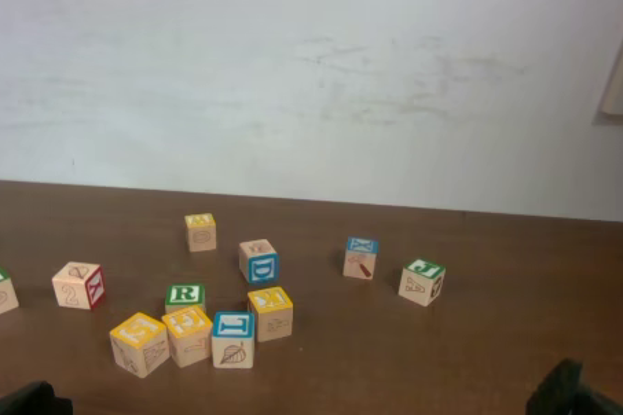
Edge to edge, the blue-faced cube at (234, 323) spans 30 mm.
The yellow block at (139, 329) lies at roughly 332 mm from the camera.
